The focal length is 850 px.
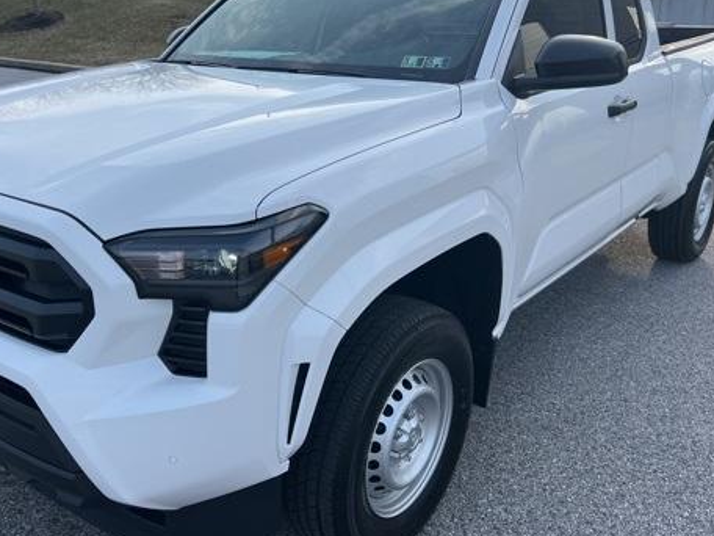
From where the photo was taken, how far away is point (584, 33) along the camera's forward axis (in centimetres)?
390

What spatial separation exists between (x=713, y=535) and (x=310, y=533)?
1.41 meters

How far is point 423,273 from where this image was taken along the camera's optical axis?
112 inches

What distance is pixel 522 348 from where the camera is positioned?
14.3 feet

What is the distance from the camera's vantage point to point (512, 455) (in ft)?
11.1

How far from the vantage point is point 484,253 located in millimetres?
2977

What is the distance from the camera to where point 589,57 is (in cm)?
293

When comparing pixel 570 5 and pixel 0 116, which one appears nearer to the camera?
pixel 0 116

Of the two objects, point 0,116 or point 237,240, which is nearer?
point 237,240

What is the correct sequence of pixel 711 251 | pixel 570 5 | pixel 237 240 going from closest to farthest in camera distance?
pixel 237 240, pixel 570 5, pixel 711 251

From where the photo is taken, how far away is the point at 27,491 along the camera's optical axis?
3038 mm

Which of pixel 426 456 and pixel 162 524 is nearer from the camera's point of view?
pixel 162 524

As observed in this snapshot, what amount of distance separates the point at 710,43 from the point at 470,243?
3.25m

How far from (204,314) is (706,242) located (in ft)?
15.8

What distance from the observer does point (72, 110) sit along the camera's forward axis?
2.69m

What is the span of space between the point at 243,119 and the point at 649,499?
6.48 ft

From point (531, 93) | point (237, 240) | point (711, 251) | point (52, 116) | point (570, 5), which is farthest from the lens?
point (711, 251)

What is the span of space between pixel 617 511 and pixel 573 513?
155 millimetres

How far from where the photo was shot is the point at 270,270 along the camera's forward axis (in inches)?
79.0

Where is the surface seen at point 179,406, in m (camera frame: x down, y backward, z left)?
(0.32, -1.96, 0.42)

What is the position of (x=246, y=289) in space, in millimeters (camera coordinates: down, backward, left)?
(49, -1971, 259)

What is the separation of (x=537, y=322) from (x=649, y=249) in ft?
5.61

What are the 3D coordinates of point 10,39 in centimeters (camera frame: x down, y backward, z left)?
(-482, -1735, 734)
